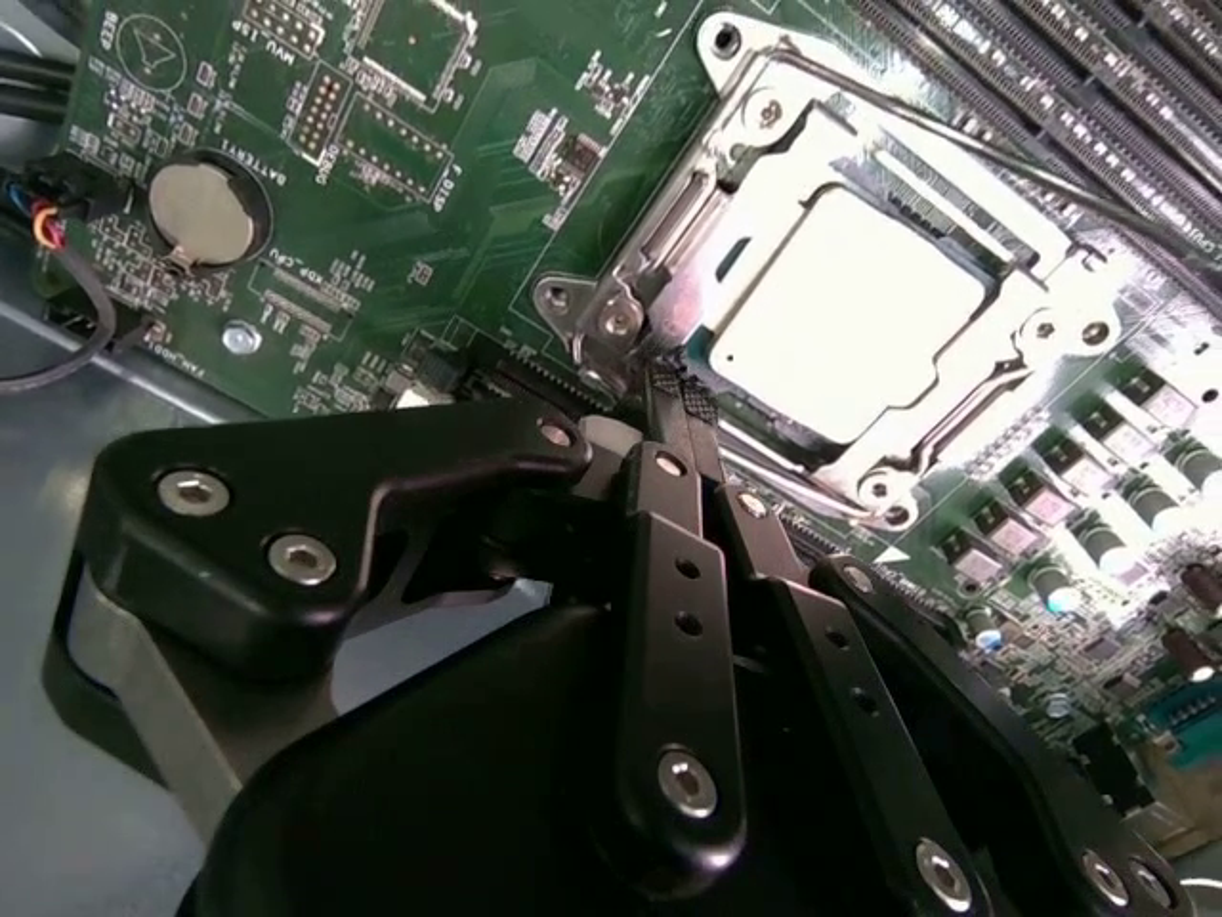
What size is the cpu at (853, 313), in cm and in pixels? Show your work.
Real span ≈ 4.2 cm
Opposite edges: (789, 416), (907, 229)
Apparent span = √((907 − 789)² + (416 − 229)²) = 221 px
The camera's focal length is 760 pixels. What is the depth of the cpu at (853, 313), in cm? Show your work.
Distance from the camera = focal length × real span ÷ apparent span = 760 × 4.2 ÷ 221 = 14.4 cm
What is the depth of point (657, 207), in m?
0.140
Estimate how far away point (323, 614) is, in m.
0.068
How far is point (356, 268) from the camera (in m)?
0.154
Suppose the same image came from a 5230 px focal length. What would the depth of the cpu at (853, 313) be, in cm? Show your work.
Distance from the camera = focal length × real span ÷ apparent span = 5230 × 4.2 ÷ 221 = 99.4 cm
